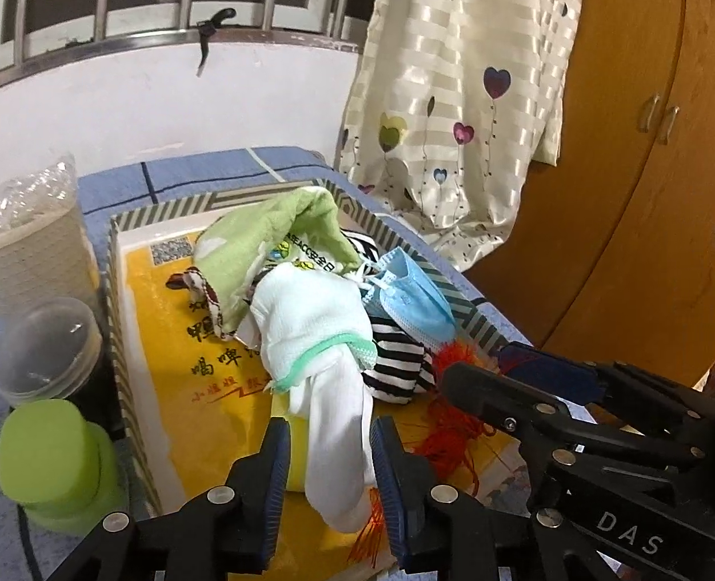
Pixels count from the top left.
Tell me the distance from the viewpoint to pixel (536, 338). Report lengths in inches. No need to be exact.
36 in.

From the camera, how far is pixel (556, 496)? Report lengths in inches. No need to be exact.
3 in.

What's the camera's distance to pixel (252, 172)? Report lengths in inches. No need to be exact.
18 in.

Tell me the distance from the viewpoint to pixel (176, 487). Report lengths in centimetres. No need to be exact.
14 cm.

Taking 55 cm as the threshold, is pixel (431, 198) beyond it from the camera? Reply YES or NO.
YES.

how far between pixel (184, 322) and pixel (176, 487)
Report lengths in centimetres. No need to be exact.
12 cm.

